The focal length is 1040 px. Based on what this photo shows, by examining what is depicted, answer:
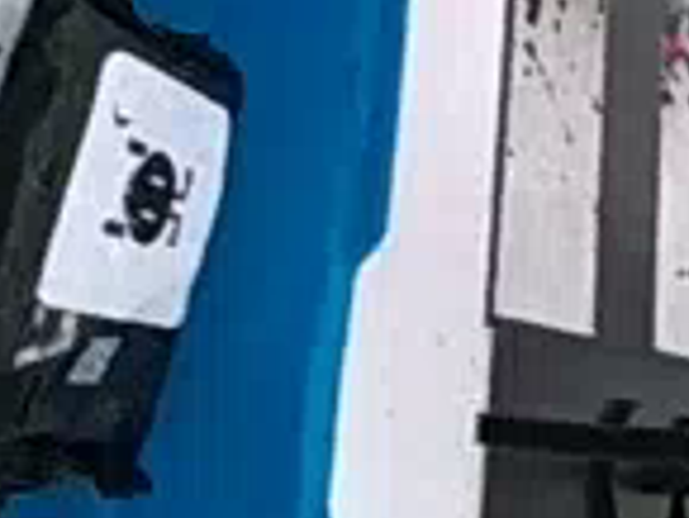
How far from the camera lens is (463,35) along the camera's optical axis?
480 mm

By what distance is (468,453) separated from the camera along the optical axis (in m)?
0.48

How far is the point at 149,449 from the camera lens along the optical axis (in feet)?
1.02

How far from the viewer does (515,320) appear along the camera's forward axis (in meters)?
1.97

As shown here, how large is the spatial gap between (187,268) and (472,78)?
0.24 meters

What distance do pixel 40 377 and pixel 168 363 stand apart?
5.8 centimetres

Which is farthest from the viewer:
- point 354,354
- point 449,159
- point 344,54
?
point 449,159

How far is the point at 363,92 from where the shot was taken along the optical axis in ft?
1.01

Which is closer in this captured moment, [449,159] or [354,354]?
[354,354]

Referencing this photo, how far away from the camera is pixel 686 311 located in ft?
8.63

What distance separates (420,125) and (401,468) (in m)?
0.15

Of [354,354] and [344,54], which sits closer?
[344,54]

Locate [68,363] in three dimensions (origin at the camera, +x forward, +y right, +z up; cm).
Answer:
(25.9, -6.7, -2.5)

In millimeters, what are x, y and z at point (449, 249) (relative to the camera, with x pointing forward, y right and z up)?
(469, 48, 5)

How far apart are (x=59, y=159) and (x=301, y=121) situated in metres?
0.09

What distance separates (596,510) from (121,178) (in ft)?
6.93

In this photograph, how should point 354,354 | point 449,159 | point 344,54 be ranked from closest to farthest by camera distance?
point 344,54 < point 354,354 < point 449,159

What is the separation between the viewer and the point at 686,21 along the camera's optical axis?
2697mm

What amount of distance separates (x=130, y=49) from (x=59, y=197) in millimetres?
43

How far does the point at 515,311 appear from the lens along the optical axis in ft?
6.47

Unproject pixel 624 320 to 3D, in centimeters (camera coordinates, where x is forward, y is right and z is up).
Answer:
(234.5, 63.8, -13.7)

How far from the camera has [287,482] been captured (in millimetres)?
296
